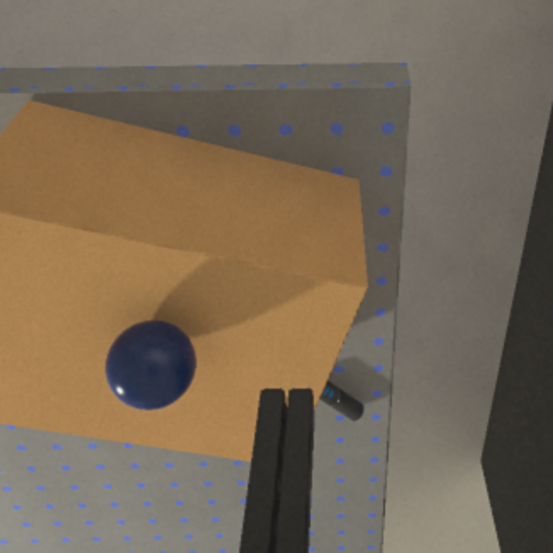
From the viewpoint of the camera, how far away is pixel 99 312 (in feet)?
1.046

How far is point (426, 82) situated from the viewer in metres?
1.074

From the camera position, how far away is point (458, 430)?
66.72 inches

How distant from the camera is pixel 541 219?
1169 millimetres

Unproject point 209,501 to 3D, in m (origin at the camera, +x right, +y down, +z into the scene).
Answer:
(-0.056, 0.191, 0.595)

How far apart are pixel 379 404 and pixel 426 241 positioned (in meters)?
0.845

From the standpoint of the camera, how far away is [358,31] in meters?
1.024

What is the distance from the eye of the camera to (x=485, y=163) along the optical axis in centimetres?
117.2

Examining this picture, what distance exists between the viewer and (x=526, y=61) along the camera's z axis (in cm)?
103.7

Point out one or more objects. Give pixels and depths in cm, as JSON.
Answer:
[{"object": "battery", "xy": [341, 402], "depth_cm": 48.1}, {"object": "ball", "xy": [150, 365], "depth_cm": 29.1}, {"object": "box", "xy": [139, 251], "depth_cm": 29.3}]

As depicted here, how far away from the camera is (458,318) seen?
4.706ft

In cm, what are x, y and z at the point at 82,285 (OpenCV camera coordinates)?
(-8.7, 0.3, 30.8)
